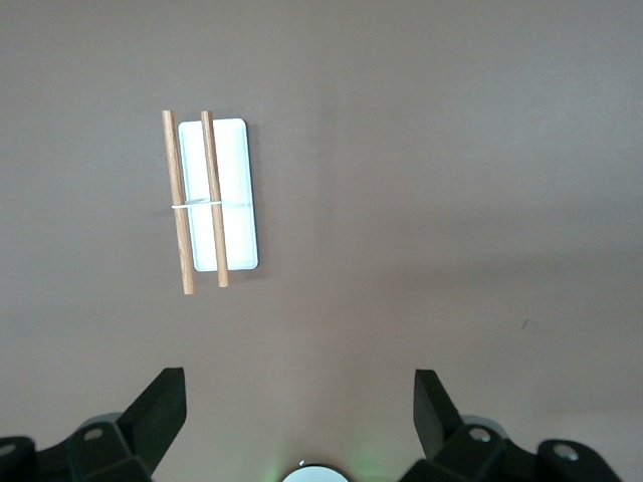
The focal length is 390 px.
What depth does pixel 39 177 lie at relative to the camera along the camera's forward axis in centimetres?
63.5

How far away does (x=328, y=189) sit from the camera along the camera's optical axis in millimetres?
628

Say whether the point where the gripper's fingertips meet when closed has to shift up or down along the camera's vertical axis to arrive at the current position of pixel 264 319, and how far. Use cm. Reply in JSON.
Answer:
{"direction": "down", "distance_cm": 6.6}

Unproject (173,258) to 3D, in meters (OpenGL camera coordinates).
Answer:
(-0.255, -0.022, -0.654)

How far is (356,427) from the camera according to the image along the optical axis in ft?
2.29

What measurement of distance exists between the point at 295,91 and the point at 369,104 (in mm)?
116

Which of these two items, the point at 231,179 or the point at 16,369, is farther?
the point at 16,369

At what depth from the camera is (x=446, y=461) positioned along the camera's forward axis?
0.10 meters

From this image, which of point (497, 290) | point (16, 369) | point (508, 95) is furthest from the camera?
point (16, 369)

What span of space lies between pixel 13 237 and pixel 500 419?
90.2 centimetres

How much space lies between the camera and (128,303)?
66.9 centimetres

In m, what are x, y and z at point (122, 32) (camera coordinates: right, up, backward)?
(-0.312, 0.328, -0.595)

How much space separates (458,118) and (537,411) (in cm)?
52.6

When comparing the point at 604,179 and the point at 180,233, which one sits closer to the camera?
the point at 180,233

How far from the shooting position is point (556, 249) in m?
0.64

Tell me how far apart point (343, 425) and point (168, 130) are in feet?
1.85

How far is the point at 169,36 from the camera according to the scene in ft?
1.95

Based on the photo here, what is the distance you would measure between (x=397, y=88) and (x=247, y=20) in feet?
0.82

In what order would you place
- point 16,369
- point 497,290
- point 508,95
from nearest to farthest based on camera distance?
point 508,95 → point 497,290 → point 16,369

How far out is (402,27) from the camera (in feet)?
1.92

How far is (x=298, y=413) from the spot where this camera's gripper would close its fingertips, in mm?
585

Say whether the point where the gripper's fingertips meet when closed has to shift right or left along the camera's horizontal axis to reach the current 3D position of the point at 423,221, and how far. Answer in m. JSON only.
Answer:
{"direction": "right", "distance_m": 0.171}

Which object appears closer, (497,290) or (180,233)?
(180,233)

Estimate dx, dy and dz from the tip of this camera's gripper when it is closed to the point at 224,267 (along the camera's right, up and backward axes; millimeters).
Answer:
(-132, 31, -388)

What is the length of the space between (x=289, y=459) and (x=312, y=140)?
57.1 centimetres

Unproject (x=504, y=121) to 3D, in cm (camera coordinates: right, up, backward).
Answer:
(28.1, 19.4, -60.4)

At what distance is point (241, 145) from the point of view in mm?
615
